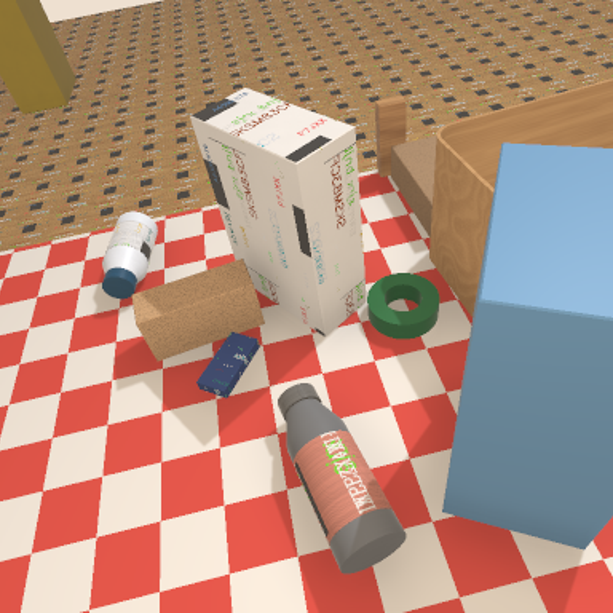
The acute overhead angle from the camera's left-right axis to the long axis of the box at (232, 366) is 65 degrees.
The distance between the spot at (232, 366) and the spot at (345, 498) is 15.9 centimetres.
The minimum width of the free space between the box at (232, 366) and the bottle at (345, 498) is 5.2 centimetres.
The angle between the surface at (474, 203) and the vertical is 0 degrees.
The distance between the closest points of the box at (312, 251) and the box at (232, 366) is 4.3 centimetres.
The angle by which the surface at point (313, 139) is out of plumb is 89 degrees.
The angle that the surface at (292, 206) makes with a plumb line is 0 degrees.
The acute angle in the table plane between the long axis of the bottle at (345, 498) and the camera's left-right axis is 67 degrees.
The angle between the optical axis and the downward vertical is 43 degrees.
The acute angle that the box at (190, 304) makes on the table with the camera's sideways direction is 19 degrees.
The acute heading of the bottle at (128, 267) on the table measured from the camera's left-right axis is 88 degrees.
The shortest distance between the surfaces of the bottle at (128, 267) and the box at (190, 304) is 4.8 centimetres.
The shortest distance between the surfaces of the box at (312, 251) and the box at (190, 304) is 0.8 centimetres.
